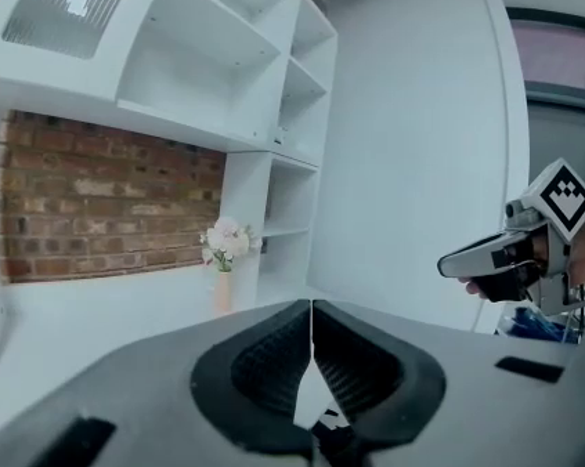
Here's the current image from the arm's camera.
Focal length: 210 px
1. Compute the depth of pixel 115,176 in camera coordinates. Answer in cm. Roughly is fine. Answer in a sentence.
From the viewpoint of this photo, pixel 115,176 is 52 cm away.
2. Pixel 458,315 and pixel 407,264: distance? Answer in cm. Roughly is fine. Answer in a sentence.
The distance separating pixel 458,315 and pixel 407,264 is roughly 34 cm.
3. Please report the distance between the lens and pixel 383,64. Answer in cm. Roughly is fine. Answer in a sentence.
The camera's distance to pixel 383,64 comes out to 84 cm.
